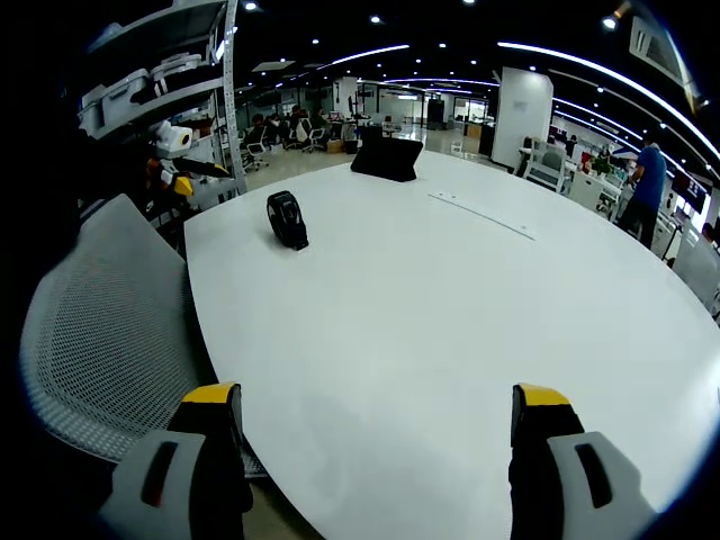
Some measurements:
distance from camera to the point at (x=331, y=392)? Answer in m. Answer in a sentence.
From the viewpoint of this photo, the point at (x=331, y=392) is 0.210 m away.
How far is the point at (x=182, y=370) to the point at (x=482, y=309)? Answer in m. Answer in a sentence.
The distance separating the point at (x=182, y=370) and the point at (x=482, y=309) is roughly 0.379 m.
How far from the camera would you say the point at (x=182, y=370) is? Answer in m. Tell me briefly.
The point at (x=182, y=370) is at a depth of 0.196 m.
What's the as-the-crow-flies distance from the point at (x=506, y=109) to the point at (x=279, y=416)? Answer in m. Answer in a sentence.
As the crow flies, the point at (x=506, y=109) to the point at (x=279, y=416) is 6.132 m.
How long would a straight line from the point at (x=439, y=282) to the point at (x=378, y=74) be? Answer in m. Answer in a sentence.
The 3D distance between the point at (x=439, y=282) and the point at (x=378, y=74) comes to 7.646 m.
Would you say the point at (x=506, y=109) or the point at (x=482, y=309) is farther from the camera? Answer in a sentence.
Of the point at (x=506, y=109) and the point at (x=482, y=309), the more remote from the camera is the point at (x=506, y=109).
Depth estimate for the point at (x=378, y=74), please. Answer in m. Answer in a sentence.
From the look of it, the point at (x=378, y=74) is 5.152 m from the camera.
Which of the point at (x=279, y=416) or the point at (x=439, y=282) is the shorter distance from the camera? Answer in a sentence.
Of the point at (x=279, y=416) and the point at (x=439, y=282), the lower depth value goes to the point at (x=279, y=416).
